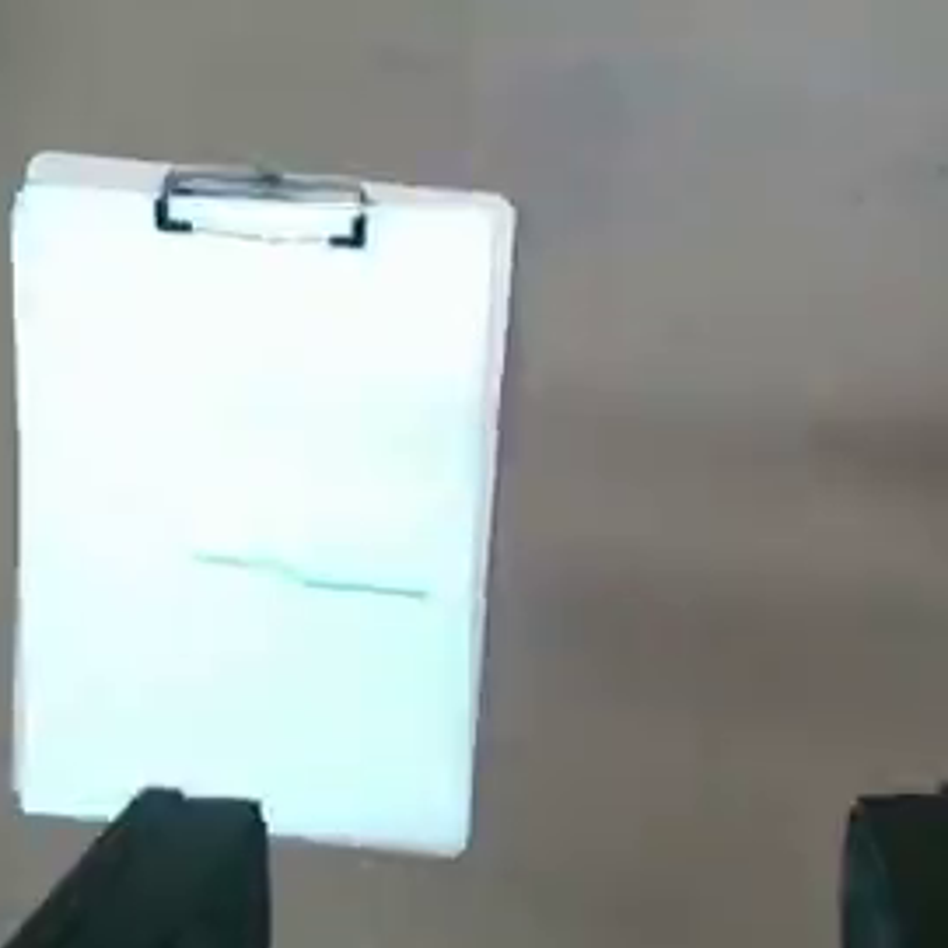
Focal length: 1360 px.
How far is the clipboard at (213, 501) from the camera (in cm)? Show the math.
Physical size ≈ 22.2 cm
Edges: (17, 487), (492, 522)
Size in pixels = √((492 − 17)² + (522 − 487)²) = 476 px
Distance from the camera = focal length × physical size / size in pixels = 1360 × 22.2 / 476 = 63.4 cm
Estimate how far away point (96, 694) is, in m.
0.637
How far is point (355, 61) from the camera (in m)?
0.586
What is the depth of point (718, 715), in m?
0.620
